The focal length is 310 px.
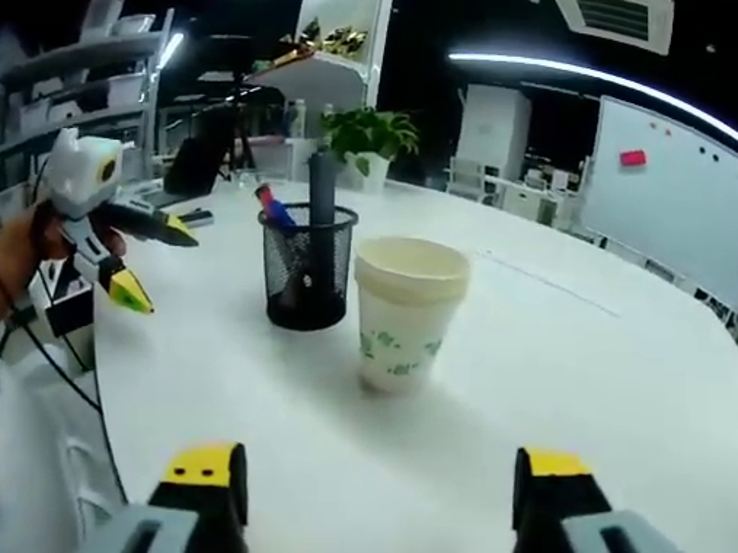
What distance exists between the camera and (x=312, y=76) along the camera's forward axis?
1221 mm

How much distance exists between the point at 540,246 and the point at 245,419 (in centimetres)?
73.3

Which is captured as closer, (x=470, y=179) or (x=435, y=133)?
(x=470, y=179)

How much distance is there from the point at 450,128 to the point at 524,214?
2.999m

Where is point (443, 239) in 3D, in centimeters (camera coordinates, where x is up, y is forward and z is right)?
(7.6, 60.3, 14.8)

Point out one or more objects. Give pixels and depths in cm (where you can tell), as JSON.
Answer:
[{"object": "potted plant", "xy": [367, 140], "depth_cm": 93.2}, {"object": "black mesh pen holder", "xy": [307, 267]}, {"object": "whiteboard", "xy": [681, 192]}]

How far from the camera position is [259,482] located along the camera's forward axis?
5.28 inches

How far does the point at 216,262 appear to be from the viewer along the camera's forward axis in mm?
398

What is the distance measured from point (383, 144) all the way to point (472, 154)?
15.945 ft

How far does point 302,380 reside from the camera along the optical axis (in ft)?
0.710

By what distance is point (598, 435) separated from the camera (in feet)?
0.556

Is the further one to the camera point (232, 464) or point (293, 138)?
point (293, 138)

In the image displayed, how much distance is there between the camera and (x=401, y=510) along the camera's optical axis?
0.419 feet

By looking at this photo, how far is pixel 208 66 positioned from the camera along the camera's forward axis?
425.5cm

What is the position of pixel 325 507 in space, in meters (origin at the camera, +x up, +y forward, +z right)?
(-0.120, 0.126, -0.025)

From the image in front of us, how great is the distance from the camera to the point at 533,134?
4786 millimetres

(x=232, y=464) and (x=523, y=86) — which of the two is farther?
(x=523, y=86)

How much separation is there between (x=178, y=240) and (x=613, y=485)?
18.71 inches
